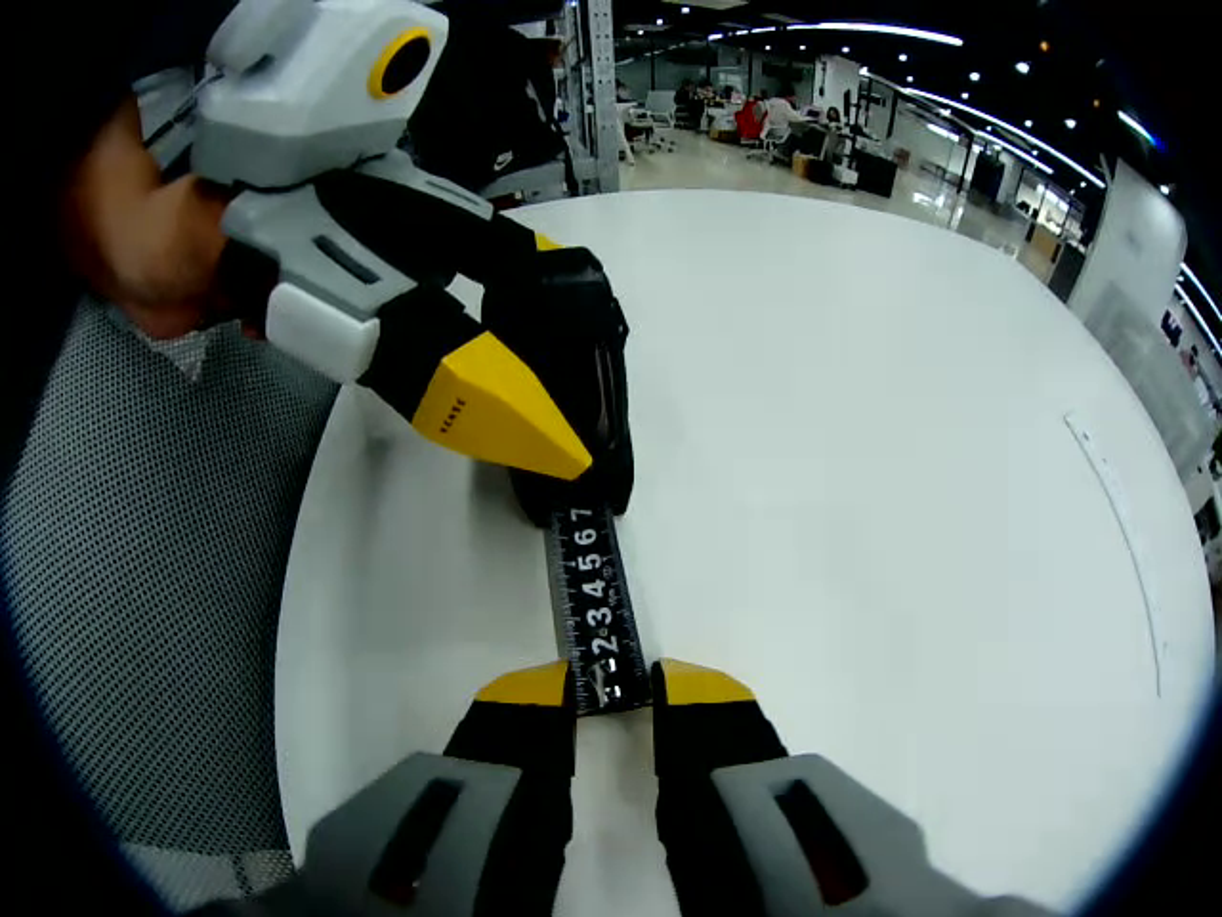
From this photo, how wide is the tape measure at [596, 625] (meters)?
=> 0.023 meters
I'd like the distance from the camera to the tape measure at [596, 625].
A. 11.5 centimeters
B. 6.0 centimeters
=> A.
